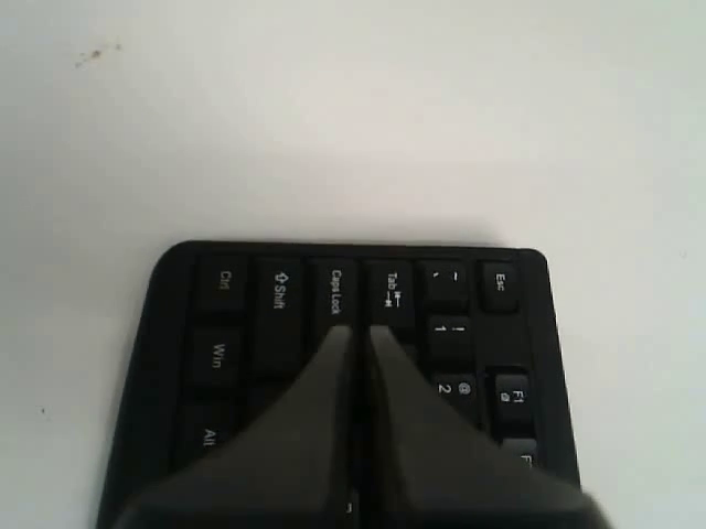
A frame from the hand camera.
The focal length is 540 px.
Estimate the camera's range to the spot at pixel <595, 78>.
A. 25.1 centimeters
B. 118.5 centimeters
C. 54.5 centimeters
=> A
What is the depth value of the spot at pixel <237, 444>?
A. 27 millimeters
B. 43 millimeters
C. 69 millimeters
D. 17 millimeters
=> C
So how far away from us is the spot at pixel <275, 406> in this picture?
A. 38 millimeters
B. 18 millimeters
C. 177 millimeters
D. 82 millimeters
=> D
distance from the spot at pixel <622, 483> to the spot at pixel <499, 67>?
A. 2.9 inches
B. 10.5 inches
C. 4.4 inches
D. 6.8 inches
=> D
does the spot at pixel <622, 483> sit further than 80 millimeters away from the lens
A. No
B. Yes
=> B
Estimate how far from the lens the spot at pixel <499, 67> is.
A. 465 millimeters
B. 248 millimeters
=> B
